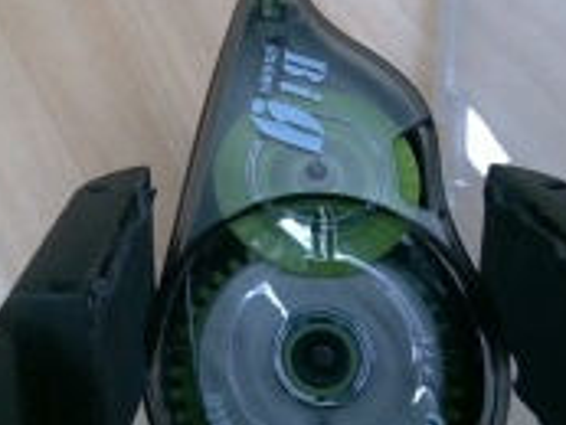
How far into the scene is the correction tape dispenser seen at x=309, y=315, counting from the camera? That's 9.0 cm.
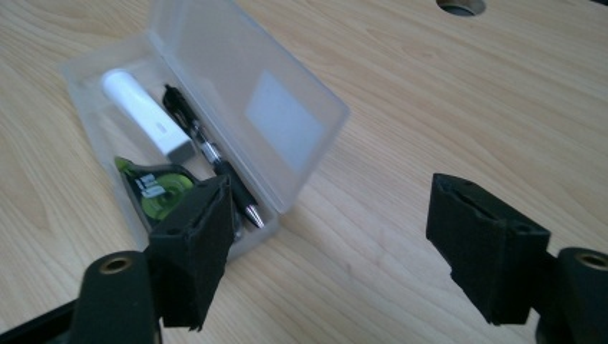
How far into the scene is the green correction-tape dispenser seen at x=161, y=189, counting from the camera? That's 18.5 cm.
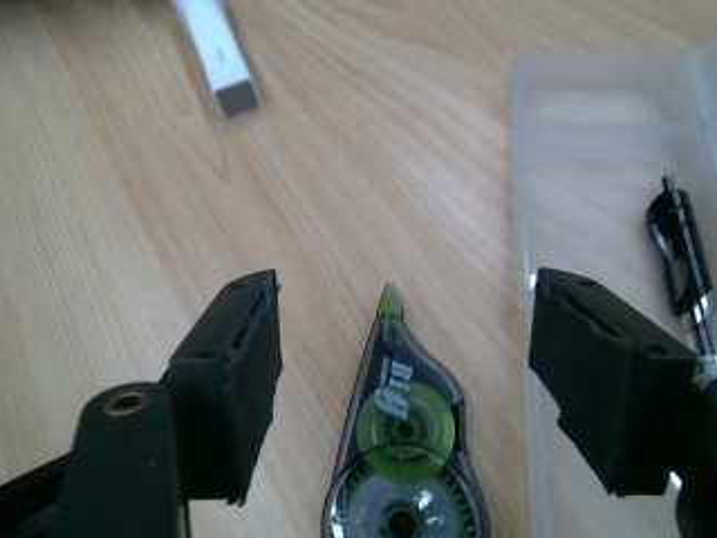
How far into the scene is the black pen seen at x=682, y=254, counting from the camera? That's 17.5 cm.
